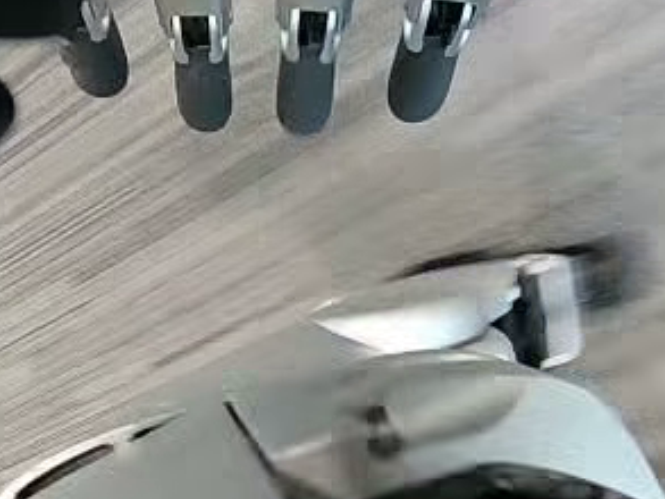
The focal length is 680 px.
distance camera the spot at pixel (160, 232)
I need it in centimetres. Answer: About 65.6 centimetres.
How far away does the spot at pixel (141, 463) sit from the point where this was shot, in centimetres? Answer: I'd estimate 13.1 centimetres.
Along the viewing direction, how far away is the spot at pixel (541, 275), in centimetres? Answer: It's about 49.9 centimetres away.
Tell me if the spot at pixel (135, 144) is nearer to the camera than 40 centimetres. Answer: no
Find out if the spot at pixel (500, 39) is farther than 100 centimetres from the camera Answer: no
